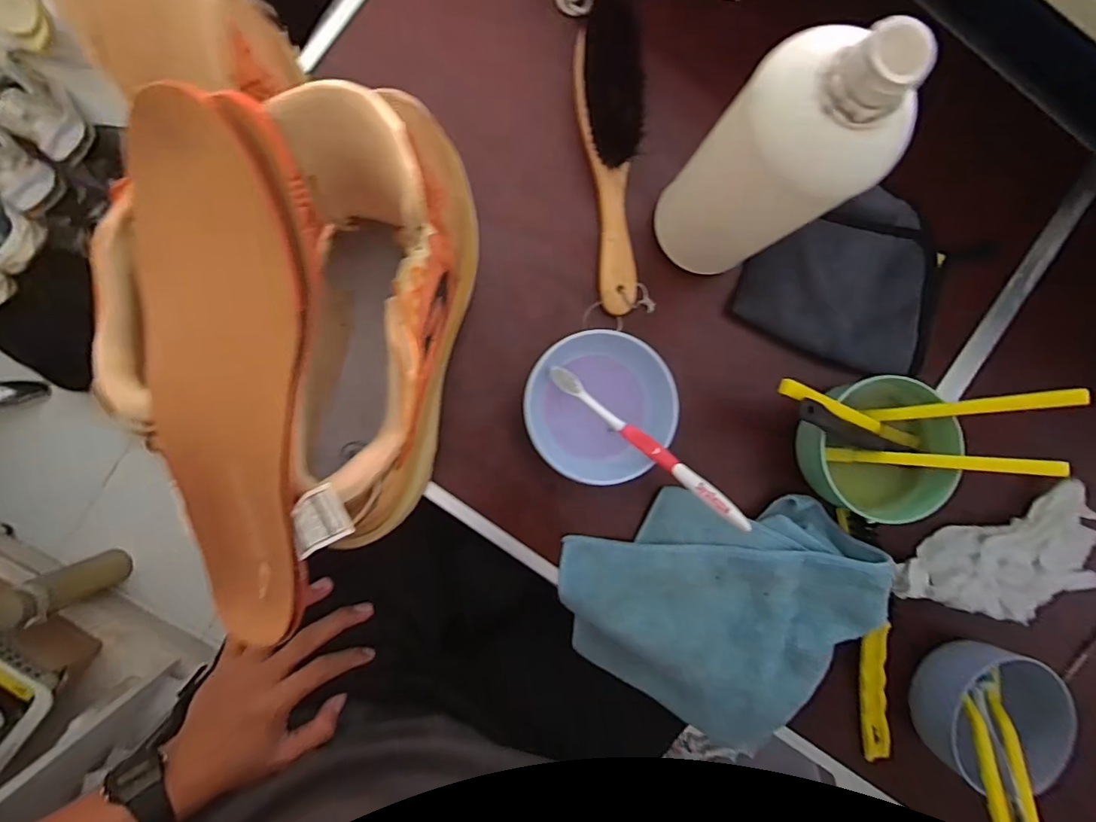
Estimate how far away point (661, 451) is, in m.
0.386
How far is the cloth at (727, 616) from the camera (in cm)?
43.6
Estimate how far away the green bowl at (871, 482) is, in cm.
44.2
